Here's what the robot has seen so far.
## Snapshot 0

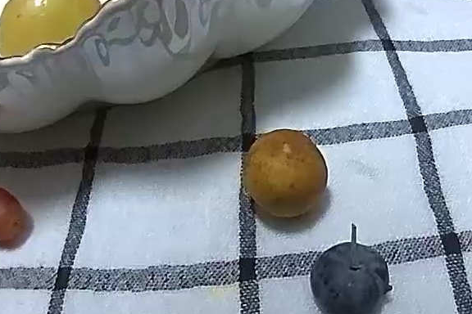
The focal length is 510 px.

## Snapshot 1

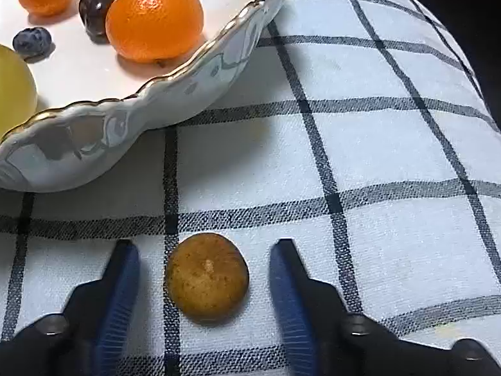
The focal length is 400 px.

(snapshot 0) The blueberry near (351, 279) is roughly 0.022 metres across.
